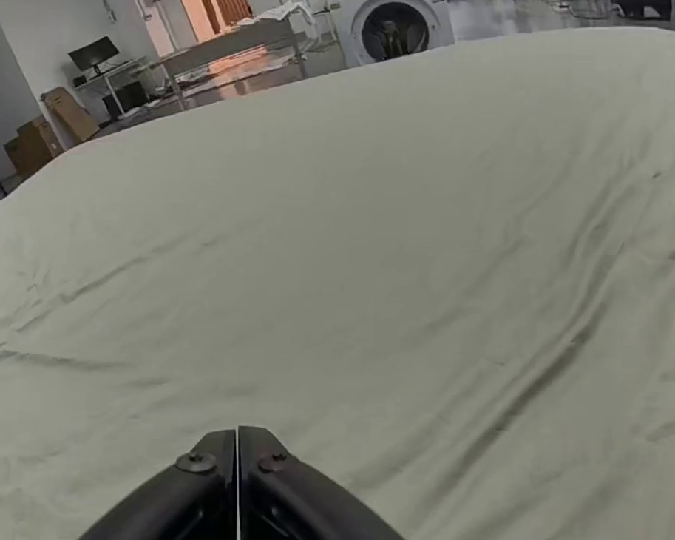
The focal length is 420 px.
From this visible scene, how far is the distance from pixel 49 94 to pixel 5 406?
605.2 cm

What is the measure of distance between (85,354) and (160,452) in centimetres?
16.3

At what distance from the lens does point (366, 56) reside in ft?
6.715

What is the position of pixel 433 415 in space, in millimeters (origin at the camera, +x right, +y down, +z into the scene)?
(61, 87, 245)

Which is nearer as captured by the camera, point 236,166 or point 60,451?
point 60,451

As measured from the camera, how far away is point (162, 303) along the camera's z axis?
1.290 feet

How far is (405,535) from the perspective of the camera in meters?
0.191

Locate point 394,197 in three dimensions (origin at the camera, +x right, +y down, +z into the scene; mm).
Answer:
(63, -78, 452)

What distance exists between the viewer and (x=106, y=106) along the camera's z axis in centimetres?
541.6

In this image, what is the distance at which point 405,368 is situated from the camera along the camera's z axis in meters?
0.278

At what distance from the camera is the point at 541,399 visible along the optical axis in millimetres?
232

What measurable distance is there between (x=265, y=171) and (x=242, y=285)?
26.5cm

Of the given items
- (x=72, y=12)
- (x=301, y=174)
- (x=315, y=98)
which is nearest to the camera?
(x=301, y=174)

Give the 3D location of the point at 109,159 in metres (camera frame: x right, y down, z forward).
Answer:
(-0.579, -0.288, 0.946)

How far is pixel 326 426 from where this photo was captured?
25.5 cm

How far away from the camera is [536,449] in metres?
0.210

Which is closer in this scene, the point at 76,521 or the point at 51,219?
the point at 76,521

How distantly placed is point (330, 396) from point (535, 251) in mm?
205

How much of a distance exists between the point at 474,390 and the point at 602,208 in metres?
0.229

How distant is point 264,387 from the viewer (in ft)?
0.943

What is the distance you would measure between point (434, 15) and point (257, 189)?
1.883 m

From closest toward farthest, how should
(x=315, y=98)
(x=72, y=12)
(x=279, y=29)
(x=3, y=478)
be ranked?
(x=3, y=478) < (x=315, y=98) < (x=279, y=29) < (x=72, y=12)

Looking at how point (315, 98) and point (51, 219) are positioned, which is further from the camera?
point (315, 98)
